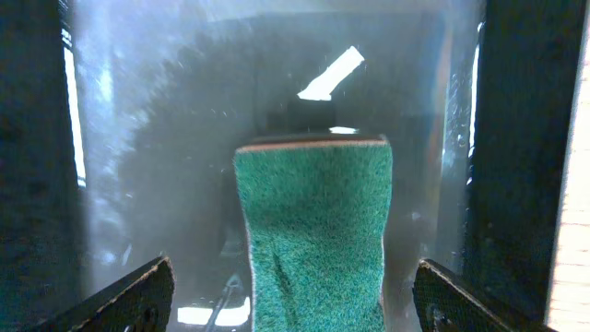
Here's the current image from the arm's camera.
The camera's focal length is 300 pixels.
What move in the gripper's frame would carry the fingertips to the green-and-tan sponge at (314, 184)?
0.3 in right; 0.8 in up; 0.8 in forward
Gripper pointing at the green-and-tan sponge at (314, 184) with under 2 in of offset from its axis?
Yes
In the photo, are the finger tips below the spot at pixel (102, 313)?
No
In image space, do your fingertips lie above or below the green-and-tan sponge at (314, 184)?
Below
